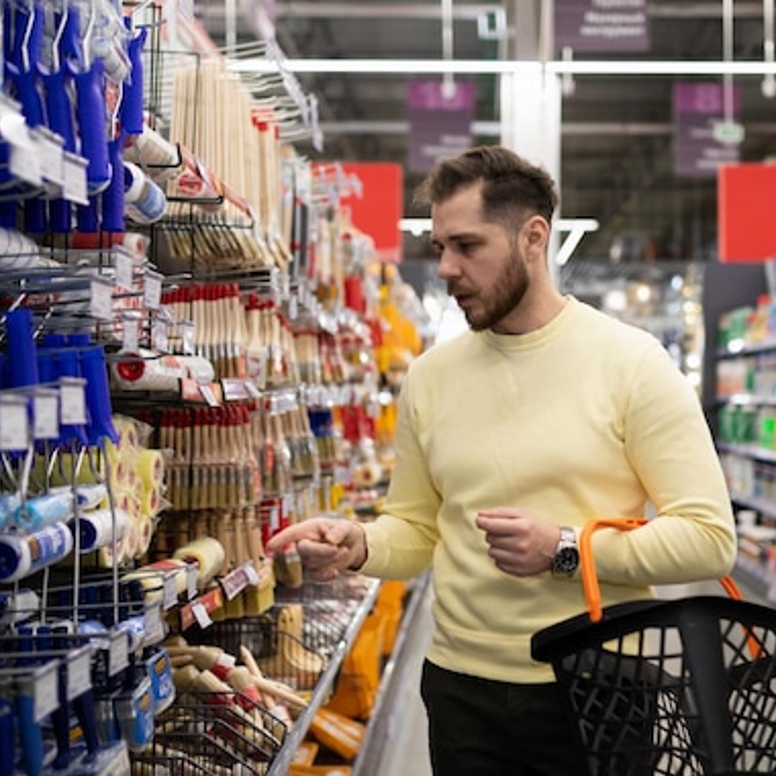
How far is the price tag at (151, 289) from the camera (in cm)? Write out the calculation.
Opposite edges: (152, 271), (152, 309)
True span ≈ 7.0 cm
Span in pixels = 309 − 271 = 38 px
Focal length ≈ 1360 px
Distance = focal length × true span ÷ span in pixels = 1360 × 7.0 ÷ 38 = 250.5 cm
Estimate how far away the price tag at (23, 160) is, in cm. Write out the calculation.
Opposite edges: (29, 140), (29, 184)
True span ≈ 5.3 cm
Span in pixels = 184 − 140 = 44 px
Distance = focal length × true span ÷ span in pixels = 1360 × 5.3 ÷ 44 = 163.8 cm
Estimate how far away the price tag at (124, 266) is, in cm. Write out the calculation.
Opposite edges: (122, 247), (125, 290)
True span ≈ 7.1 cm
Span in pixels = √((125 − 122)² + (290 − 247)²) = 43 px
Distance = focal length × true span ÷ span in pixels = 1360 × 7.1 ÷ 43 = 224.6 cm
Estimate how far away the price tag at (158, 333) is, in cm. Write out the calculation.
Opposite edges: (159, 317), (159, 353)
True span ≈ 7.0 cm
Span in pixels = 353 − 317 = 36 px
Distance = focal length × true span ÷ span in pixels = 1360 × 7.0 ÷ 36 = 264.4 cm
